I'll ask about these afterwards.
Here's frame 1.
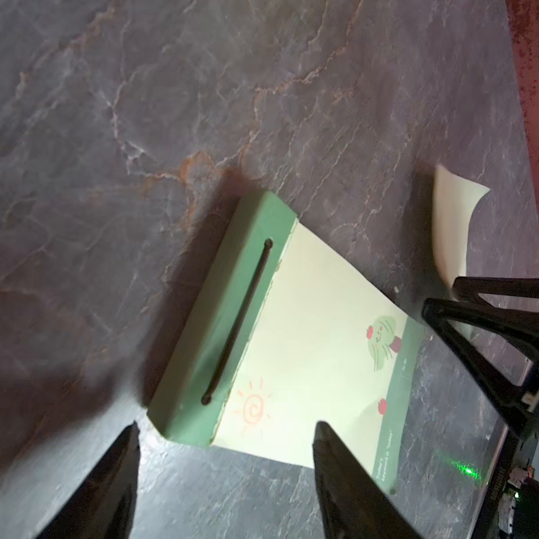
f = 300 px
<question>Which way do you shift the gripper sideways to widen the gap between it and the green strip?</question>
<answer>Right</answer>
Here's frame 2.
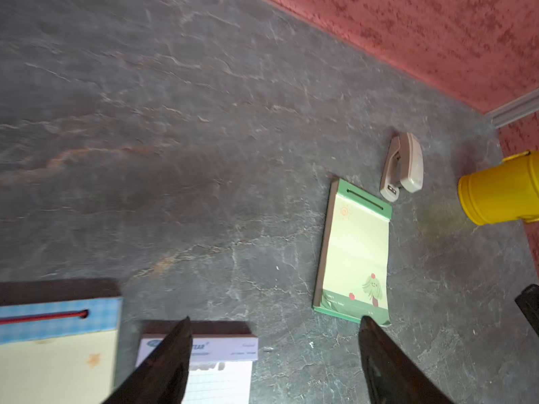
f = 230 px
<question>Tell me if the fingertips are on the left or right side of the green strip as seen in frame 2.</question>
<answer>Left</answer>
